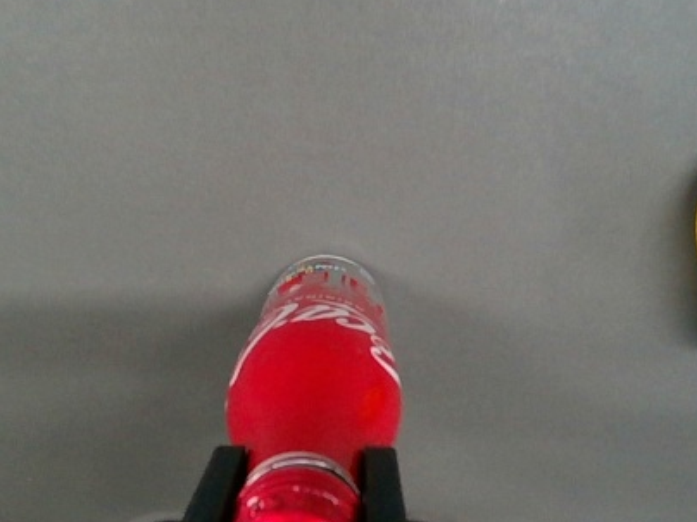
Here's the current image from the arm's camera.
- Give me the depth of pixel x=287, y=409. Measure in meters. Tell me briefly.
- It's 0.15 m away.
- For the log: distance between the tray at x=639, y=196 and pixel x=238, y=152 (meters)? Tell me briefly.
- I'd need a view that shows the tray, and this one doesn't.
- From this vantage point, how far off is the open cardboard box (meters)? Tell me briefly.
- This photo doesn't show any open cardboard box.
